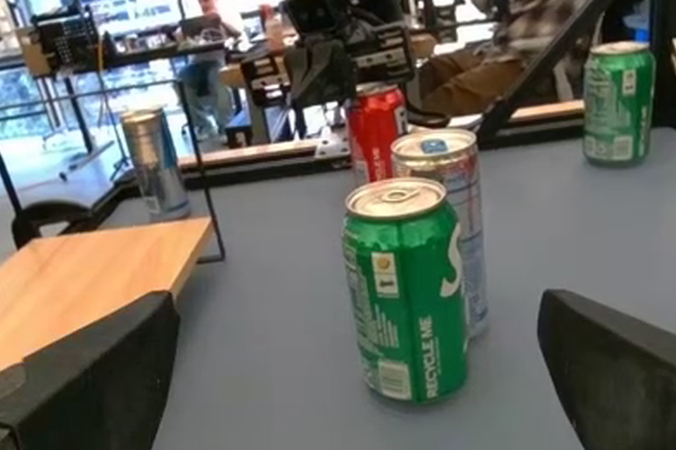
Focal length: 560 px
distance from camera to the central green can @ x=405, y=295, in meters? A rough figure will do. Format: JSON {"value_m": 0.30}
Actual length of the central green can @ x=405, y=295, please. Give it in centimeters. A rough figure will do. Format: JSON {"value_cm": 13}
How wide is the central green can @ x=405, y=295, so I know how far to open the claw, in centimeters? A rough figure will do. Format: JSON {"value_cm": 6}
